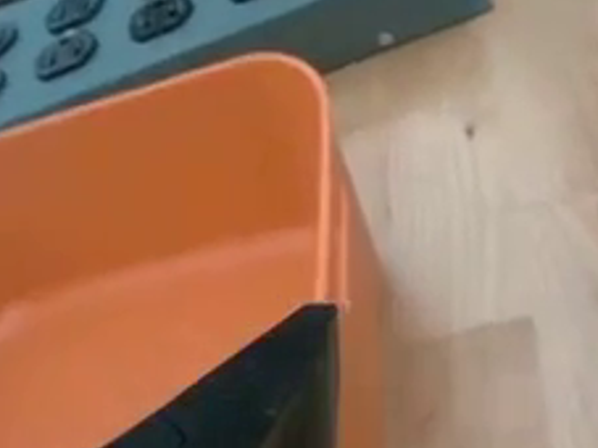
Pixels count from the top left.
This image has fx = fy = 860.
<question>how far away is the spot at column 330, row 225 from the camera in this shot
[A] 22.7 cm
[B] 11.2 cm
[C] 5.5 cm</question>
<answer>[A]</answer>
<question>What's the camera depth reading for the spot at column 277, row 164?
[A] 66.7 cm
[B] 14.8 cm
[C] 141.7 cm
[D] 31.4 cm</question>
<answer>[D]</answer>
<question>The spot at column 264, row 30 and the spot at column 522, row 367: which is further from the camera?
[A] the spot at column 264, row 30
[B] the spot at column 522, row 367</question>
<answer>[A]</answer>
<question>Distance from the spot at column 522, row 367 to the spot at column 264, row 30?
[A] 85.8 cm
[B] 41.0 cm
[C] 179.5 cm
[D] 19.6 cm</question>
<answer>[D]</answer>
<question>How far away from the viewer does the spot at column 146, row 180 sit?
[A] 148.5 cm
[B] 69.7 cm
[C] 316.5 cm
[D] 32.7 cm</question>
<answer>[D]</answer>
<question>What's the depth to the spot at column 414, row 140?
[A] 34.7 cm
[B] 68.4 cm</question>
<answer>[A]</answer>
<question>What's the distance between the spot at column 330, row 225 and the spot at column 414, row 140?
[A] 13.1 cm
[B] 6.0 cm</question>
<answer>[A]</answer>
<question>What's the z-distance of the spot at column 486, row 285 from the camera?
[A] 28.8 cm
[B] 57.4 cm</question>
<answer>[A]</answer>
